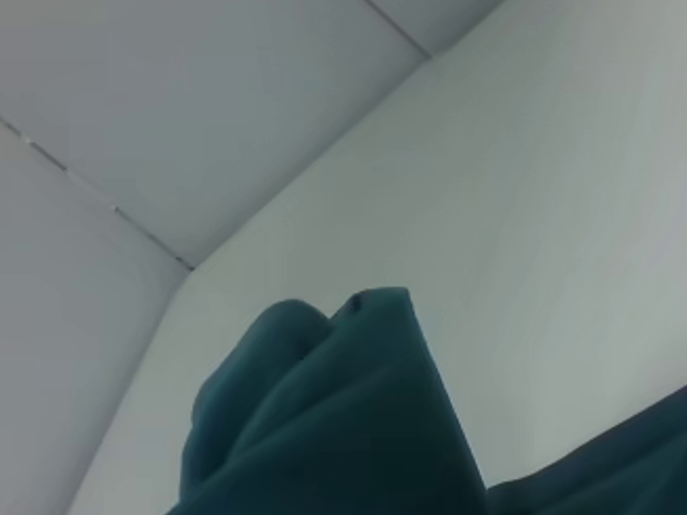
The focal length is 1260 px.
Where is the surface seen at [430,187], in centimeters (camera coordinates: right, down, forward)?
(6.0, -4.8, 88.4)

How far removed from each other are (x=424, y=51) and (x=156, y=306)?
0.409m

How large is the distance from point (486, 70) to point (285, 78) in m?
0.257

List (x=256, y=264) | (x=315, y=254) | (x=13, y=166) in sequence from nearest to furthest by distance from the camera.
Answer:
(x=315, y=254), (x=256, y=264), (x=13, y=166)

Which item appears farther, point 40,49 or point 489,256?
point 40,49

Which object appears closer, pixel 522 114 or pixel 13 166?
pixel 522 114

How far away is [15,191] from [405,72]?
0.419m

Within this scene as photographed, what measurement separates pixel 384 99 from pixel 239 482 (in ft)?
2.531

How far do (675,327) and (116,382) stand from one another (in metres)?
0.821

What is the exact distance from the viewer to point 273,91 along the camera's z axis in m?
1.172

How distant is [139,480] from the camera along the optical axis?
1.007 metres

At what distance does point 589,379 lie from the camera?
542mm

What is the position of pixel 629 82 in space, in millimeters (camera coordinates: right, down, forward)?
(159, -97, 722)

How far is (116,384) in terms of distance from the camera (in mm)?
1246

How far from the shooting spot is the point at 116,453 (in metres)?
1.119

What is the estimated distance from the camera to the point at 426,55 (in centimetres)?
110.2

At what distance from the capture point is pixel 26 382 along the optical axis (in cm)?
118.6

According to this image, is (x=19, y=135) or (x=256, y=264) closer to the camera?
(x=256, y=264)

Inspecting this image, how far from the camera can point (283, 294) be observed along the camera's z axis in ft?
3.332

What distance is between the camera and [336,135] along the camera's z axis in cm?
118.6

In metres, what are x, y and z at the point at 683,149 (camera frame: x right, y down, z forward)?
(0.162, -0.051, 0.614)

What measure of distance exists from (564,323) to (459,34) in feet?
1.749

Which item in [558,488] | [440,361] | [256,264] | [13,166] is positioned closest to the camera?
[558,488]
